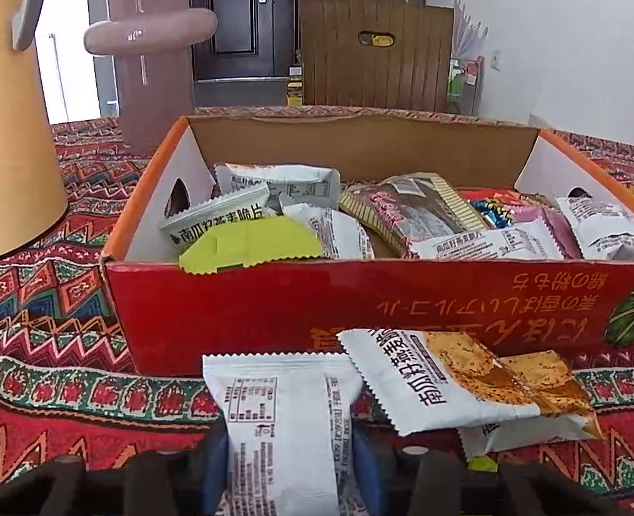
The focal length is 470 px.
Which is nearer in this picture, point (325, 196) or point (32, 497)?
point (32, 497)

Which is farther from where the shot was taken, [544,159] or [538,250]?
[544,159]

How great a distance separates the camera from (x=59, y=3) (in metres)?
2.129

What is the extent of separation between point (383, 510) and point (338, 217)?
22.2cm

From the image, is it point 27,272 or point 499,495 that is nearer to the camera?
point 499,495

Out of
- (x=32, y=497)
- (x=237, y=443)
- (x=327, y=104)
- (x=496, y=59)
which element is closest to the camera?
(x=32, y=497)

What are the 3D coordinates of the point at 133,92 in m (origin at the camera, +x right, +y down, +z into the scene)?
(-0.197, -0.186, 0.463)

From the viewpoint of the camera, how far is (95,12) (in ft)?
7.495

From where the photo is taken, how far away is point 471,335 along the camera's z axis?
0.218 m

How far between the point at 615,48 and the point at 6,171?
1.347 metres

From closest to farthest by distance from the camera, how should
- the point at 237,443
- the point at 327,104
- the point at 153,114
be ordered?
the point at 237,443, the point at 153,114, the point at 327,104

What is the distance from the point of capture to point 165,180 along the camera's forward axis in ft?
0.912

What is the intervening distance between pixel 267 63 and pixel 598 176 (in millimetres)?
4588

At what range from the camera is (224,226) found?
7.60 inches

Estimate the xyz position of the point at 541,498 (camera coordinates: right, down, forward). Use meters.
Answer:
(0.047, 0.047, 0.078)

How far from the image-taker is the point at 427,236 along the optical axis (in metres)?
0.277

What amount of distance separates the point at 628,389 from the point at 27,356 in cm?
34.6

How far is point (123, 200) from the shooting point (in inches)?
15.55

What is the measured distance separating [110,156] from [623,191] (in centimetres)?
50.7

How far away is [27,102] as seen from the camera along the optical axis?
0.975ft

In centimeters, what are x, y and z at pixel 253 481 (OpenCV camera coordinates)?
(-1.6, 5.8, 11.1)

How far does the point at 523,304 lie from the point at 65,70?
292.4cm

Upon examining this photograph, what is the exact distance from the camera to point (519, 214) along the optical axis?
27.8cm
